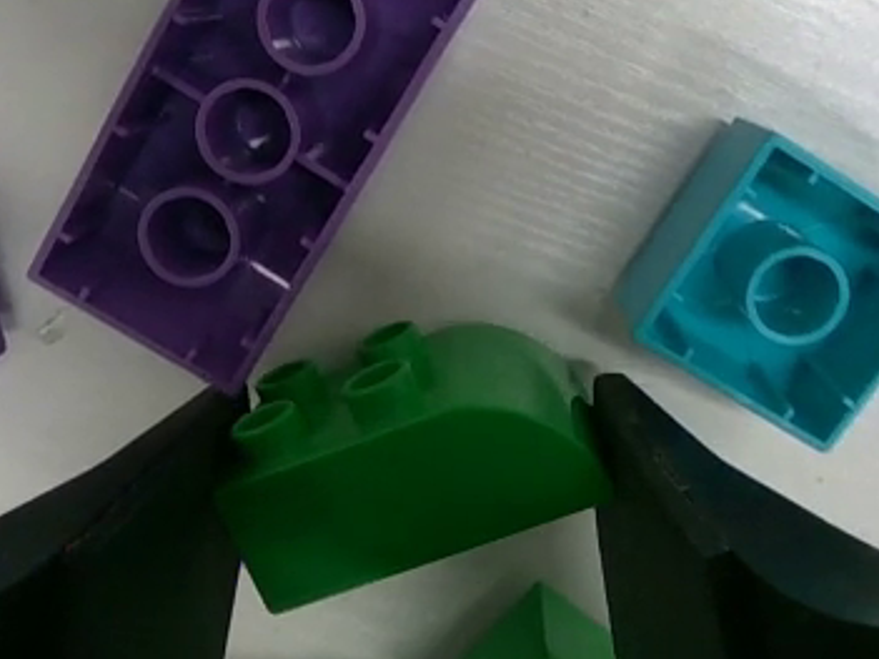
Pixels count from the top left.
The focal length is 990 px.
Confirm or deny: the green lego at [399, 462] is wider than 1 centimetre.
Yes
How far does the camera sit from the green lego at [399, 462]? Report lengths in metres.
0.123 metres
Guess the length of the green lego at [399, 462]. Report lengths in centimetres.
5.2 centimetres
